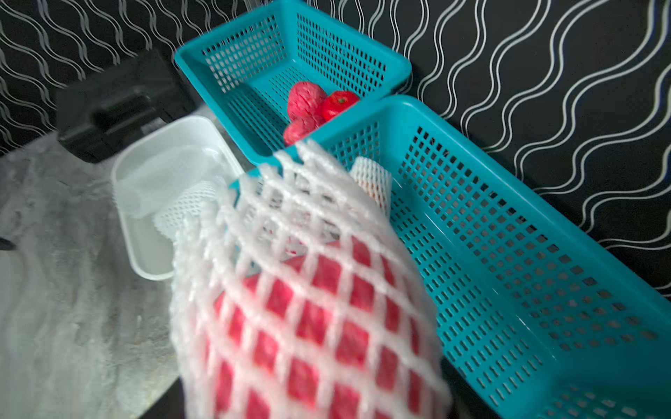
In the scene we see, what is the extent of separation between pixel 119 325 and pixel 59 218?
0.795ft

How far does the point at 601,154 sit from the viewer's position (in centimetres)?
22.7

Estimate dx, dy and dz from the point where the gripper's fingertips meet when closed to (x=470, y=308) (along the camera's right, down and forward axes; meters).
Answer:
(0.164, 0.059, 0.171)

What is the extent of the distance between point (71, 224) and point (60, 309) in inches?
5.41

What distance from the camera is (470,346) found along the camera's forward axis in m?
0.25

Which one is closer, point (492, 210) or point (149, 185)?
point (492, 210)

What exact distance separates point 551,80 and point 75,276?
0.63 m

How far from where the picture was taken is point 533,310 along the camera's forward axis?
0.24 meters

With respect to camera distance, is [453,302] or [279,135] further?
[279,135]

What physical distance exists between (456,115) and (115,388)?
1.744 feet

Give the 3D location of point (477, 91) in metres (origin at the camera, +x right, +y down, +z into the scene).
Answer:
(0.189, -0.132, 0.292)

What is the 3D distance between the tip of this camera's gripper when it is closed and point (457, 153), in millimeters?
230

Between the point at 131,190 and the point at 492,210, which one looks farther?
the point at 131,190

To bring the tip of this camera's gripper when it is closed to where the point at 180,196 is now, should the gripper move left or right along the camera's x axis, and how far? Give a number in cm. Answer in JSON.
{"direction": "left", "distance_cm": 20.5}

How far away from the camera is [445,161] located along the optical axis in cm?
26.4

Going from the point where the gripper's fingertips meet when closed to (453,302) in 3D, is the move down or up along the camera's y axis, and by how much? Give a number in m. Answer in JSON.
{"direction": "down", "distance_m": 0.054}

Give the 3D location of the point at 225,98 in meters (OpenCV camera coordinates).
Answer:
(-0.210, -0.208, 0.494)

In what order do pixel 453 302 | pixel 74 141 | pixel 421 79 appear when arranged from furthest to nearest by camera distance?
1. pixel 74 141
2. pixel 421 79
3. pixel 453 302

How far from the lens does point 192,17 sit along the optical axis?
0.60 meters

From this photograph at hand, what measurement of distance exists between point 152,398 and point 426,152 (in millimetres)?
409

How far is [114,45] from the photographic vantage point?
54.8 centimetres

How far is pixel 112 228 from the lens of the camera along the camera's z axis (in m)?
0.38

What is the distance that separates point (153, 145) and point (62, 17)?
0.38 meters

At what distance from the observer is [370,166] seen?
0.844ft

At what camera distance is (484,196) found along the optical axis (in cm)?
24.0

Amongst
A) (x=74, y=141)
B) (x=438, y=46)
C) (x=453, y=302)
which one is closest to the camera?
(x=453, y=302)

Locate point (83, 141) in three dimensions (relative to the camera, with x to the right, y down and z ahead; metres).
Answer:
(-0.436, -0.106, 0.422)
